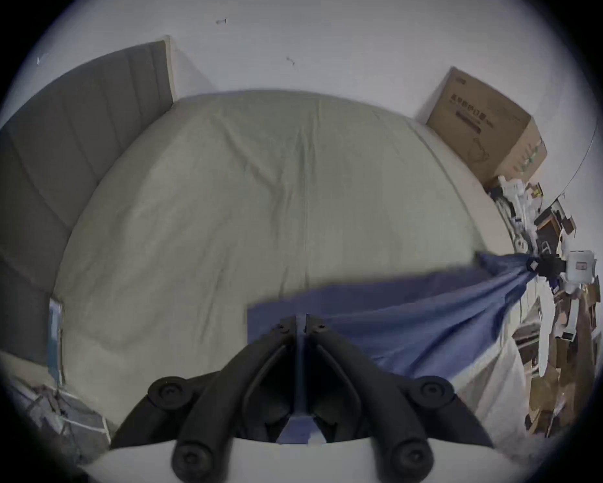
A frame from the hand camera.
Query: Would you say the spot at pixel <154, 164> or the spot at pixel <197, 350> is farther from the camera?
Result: the spot at pixel <154, 164>
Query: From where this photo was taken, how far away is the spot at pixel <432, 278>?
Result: ~26 cm
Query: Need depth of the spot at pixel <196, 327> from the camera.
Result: ~18 cm
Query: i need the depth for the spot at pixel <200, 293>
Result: ~20 cm
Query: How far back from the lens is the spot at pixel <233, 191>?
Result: ~29 cm
